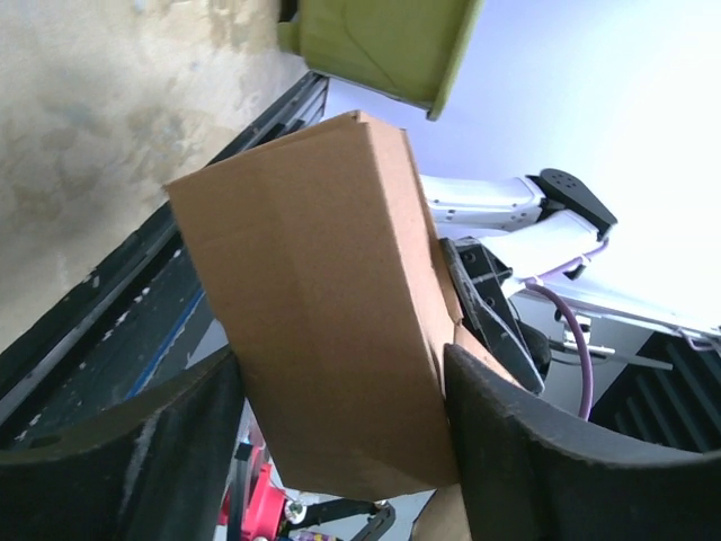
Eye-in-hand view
Question: Depth-wise, which is further back, the box near [328, 306] or the point at [266, 37]?
Answer: point at [266, 37]

Question: Is the point at [601, 38] further away from the camera than the point at [531, 506]? Answer yes or no.
Answer: yes

Question: Looking at this photo, what's the depth of the point at [219, 397] (centimeters)? Round it. Just the number.
Answer: 11

Question: I'd like to know which is nearer the camera: the point at [156, 428] or the point at [64, 71].
Answer: point at [156, 428]

Question: Give me the direct distance from the point at [601, 38] to the box near [328, 306]. I need it in centimeters. Round it. Just the number.
Answer: 75

Question: If I'm looking through this camera, how far away is the point at [328, 28] (centimeters)? Round it. Just the number.
Answer: 38

